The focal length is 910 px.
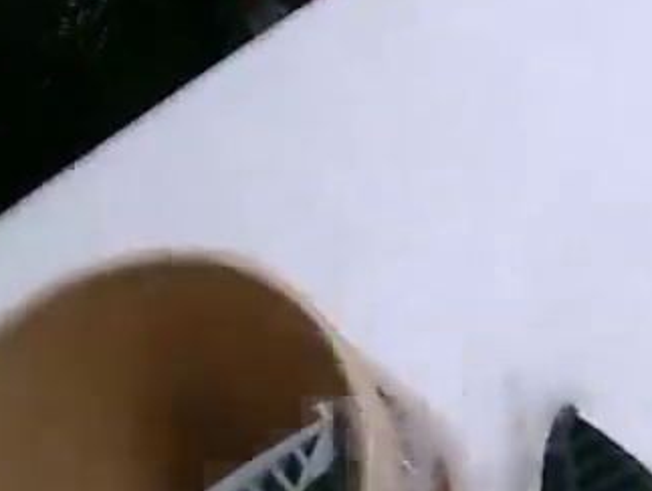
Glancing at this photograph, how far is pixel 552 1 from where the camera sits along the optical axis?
339mm

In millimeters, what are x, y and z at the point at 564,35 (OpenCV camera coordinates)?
(87, -77, 331)

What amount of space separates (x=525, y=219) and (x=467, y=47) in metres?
0.08

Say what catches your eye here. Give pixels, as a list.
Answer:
- upright brown paper cup (95, 431)

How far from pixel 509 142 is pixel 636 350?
8.7 cm

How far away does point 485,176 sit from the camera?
315 mm

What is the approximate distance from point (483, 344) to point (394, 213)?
0.192 feet

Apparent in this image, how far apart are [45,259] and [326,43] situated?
0.14 metres

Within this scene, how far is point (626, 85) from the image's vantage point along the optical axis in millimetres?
316

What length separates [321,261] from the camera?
317mm

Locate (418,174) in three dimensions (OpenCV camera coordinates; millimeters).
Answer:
(33, -25, 322)

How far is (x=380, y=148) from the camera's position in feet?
1.09

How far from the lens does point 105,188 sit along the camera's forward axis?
0.36 m

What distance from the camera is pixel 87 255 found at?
1.142 ft

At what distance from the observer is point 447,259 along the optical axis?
12.00 inches
